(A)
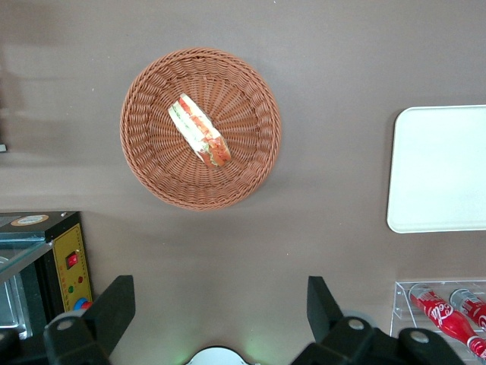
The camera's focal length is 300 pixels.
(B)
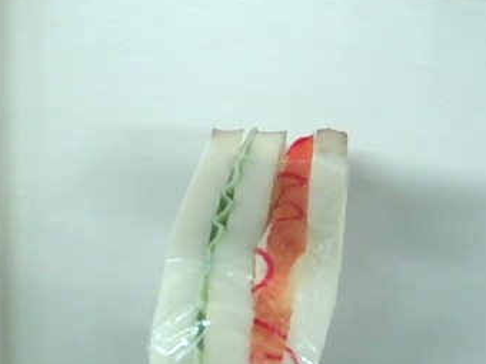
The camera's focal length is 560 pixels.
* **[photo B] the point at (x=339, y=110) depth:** 244 millimetres
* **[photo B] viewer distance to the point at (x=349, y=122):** 244 millimetres
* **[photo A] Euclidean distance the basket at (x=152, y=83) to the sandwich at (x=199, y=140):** 142 millimetres
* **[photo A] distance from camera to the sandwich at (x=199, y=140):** 526 millimetres
